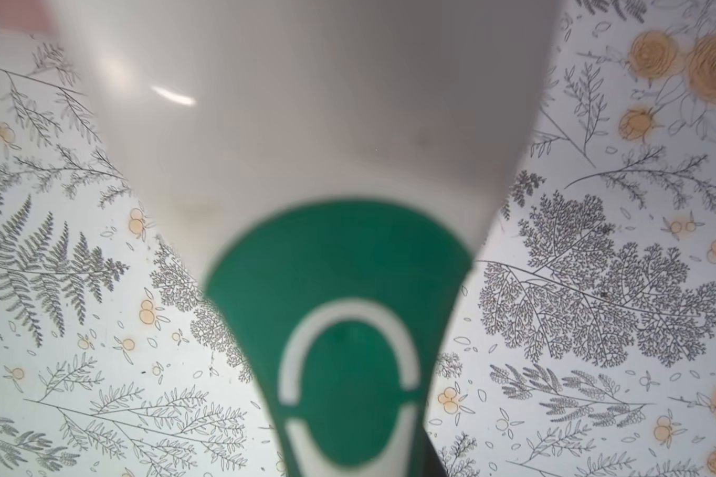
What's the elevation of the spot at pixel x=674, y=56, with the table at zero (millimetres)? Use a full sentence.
Relative to the table, the height of the spot at pixel x=674, y=56 is 0 millimetres.
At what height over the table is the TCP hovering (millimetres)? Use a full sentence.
The tool tip's height over the table is 147 millimetres.
